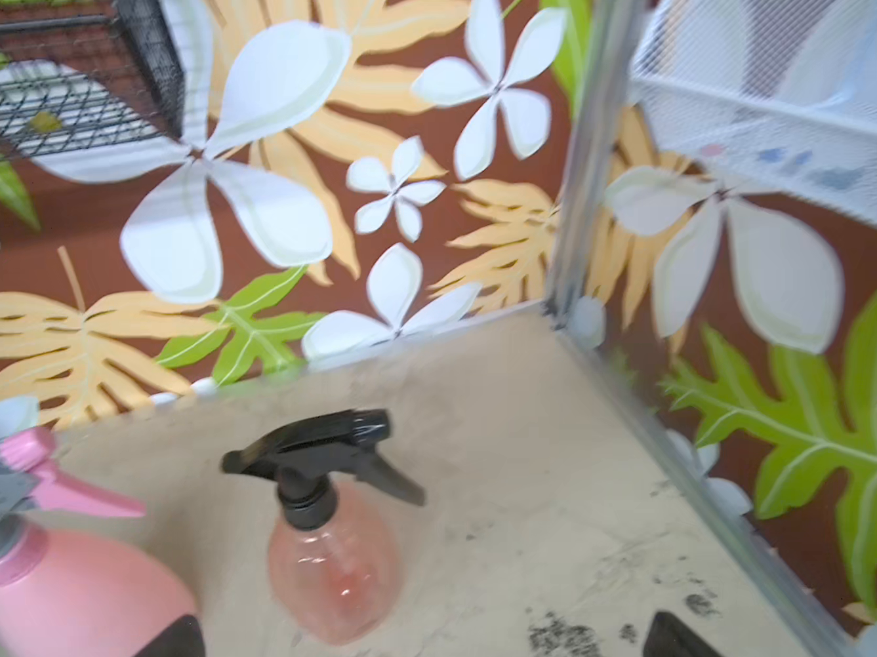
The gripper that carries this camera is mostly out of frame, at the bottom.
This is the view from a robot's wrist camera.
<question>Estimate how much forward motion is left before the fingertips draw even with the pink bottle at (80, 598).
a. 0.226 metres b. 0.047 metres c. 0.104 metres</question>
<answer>c.</answer>
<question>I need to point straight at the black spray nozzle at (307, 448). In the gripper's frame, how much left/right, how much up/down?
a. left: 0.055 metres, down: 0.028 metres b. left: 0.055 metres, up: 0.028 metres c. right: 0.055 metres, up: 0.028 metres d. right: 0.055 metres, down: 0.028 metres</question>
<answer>a.</answer>
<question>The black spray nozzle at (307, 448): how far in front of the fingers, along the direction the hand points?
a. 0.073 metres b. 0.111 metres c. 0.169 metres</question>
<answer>b.</answer>
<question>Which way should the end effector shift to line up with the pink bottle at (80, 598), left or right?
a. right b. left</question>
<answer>b.</answer>
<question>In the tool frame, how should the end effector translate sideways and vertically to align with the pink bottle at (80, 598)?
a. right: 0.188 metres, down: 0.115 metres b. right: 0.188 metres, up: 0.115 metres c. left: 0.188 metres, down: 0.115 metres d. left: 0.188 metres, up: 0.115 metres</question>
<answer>c.</answer>
